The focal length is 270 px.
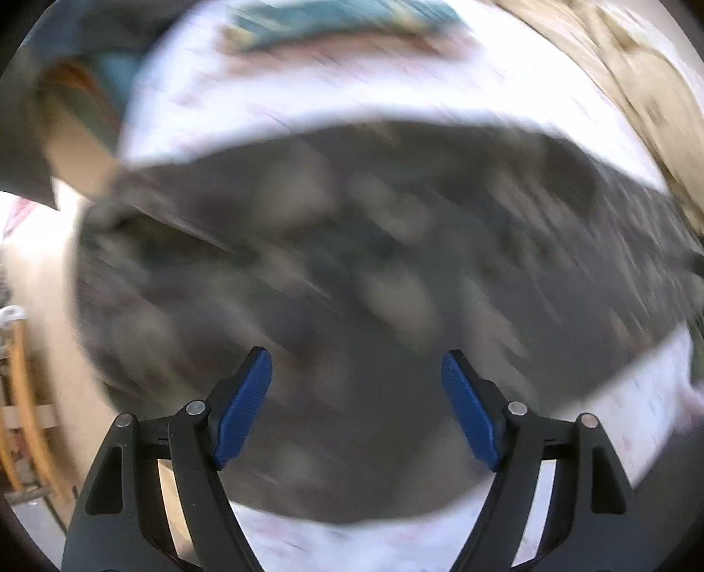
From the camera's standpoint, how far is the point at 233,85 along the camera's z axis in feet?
0.702

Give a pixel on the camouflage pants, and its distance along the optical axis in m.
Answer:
(354, 271), 0.183 m

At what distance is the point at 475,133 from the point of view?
0.733 feet

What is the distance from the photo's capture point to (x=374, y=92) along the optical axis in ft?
0.738

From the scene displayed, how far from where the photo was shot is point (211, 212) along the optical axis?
175 mm

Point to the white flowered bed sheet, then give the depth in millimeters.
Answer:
(354, 102), 219 millimeters

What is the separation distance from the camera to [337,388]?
0.532 feet

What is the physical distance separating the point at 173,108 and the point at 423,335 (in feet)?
1.084

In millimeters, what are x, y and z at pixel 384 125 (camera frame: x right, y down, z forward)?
(29, -144, 214)

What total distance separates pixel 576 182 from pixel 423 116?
0.196 meters

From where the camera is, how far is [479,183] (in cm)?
19.9

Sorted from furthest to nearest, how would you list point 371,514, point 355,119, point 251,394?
point 355,119 > point 371,514 > point 251,394

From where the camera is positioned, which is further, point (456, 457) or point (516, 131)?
point (516, 131)

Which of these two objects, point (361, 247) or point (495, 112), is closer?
point (361, 247)

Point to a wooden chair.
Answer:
(19, 396)

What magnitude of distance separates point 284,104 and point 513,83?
31.1cm

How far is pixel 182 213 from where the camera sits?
168mm

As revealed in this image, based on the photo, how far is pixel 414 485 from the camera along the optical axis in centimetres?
15.6

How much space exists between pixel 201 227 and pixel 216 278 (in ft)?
0.130

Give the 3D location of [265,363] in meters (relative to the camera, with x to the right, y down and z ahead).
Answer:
(-0.036, 0.032, 0.108)
